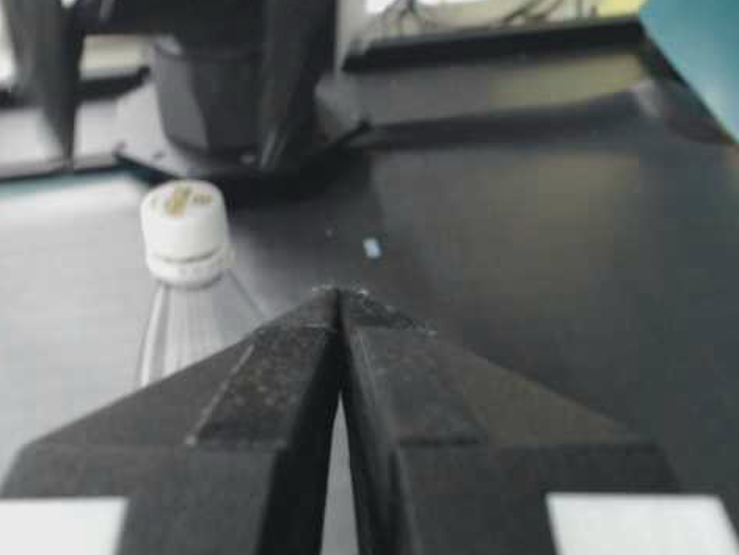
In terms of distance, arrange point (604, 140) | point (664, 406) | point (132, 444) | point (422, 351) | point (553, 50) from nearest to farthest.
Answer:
point (132, 444)
point (422, 351)
point (664, 406)
point (604, 140)
point (553, 50)

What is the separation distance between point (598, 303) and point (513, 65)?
0.311m

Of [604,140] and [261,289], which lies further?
[604,140]

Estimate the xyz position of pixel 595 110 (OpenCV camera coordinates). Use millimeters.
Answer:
(162, -120, 740)

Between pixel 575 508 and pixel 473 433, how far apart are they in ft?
0.050

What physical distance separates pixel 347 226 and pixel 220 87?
0.380 ft

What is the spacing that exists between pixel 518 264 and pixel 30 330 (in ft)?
0.923

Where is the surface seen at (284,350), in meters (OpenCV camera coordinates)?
(-0.010, 0.009, 0.120)

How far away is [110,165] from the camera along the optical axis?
70.1cm

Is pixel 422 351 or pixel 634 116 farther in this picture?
pixel 634 116

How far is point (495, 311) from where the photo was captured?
55.6 cm

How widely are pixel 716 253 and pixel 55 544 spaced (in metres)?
0.561

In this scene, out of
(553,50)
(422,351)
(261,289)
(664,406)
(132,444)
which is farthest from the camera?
(553,50)

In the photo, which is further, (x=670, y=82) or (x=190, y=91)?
(x=670, y=82)

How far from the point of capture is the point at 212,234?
37.1cm

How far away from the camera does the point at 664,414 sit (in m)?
0.488

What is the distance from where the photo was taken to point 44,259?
62.8cm

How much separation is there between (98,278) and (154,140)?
0.384ft

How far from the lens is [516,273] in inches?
22.95

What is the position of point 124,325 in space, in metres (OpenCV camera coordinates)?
(-0.138, 0.027, 0.572)

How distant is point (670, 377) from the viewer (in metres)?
0.509

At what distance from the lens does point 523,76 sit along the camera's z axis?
792mm

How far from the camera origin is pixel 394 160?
692 mm
